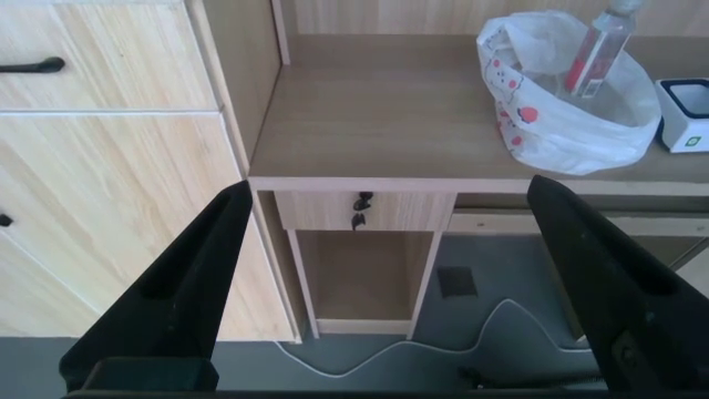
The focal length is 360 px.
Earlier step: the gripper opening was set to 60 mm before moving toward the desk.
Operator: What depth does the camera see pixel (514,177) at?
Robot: 21.2 inches
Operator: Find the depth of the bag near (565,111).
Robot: 19.4 inches
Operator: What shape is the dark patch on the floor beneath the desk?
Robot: Roughly square
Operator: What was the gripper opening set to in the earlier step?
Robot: 60 mm
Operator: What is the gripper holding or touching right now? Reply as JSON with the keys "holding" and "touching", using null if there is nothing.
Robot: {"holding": null, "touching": null}
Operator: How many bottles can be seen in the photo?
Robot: There is one bottle.
